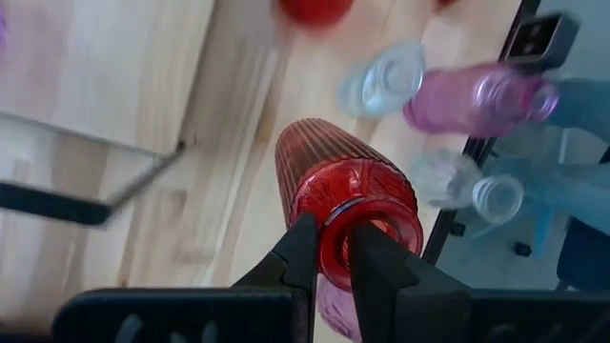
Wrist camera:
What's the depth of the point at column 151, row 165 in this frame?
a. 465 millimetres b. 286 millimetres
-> b. 286 millimetres
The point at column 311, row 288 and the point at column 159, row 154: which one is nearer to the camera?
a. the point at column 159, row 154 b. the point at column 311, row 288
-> b. the point at column 311, row 288
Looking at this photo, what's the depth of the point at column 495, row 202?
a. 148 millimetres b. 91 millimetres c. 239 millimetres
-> c. 239 millimetres
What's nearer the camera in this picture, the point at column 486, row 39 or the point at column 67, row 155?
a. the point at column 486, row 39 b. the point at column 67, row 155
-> b. the point at column 67, row 155
